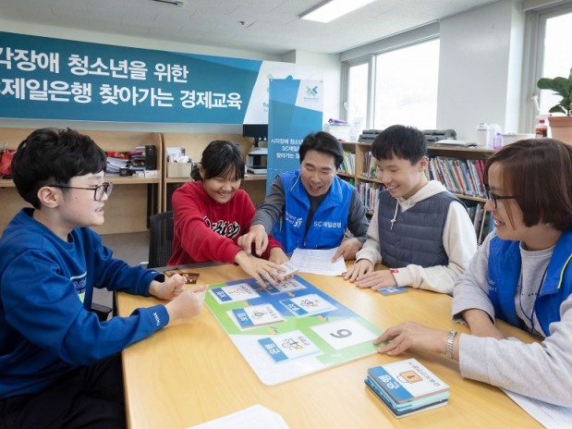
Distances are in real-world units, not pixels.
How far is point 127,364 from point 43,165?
0.61 meters

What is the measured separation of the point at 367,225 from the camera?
88.1 inches

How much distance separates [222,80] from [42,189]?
457 centimetres

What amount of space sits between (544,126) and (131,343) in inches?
115

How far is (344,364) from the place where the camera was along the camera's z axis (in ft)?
3.42

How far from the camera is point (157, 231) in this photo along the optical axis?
2279mm

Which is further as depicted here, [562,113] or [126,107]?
[126,107]

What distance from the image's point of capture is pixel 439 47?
439 centimetres

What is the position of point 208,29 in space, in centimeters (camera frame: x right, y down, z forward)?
(-89, -213, 503)

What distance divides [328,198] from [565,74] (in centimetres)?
255

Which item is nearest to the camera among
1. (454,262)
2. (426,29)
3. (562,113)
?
(454,262)

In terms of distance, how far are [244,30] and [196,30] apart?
22.2 inches

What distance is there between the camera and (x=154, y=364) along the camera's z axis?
41.2 inches

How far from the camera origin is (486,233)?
11.0ft

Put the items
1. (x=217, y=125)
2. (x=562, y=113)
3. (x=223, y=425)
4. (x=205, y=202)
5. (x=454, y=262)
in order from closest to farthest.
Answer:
(x=223, y=425)
(x=454, y=262)
(x=205, y=202)
(x=562, y=113)
(x=217, y=125)

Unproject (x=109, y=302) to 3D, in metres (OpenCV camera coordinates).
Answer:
(-1.41, 0.70, 3.51)

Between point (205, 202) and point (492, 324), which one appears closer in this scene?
point (492, 324)

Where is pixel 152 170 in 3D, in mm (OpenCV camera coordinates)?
(-1603, -526, 5260)

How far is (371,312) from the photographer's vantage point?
1361 millimetres

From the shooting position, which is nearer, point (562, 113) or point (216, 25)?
point (562, 113)

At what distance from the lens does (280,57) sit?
635 cm

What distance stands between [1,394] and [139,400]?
487 millimetres

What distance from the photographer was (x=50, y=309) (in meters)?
1.05
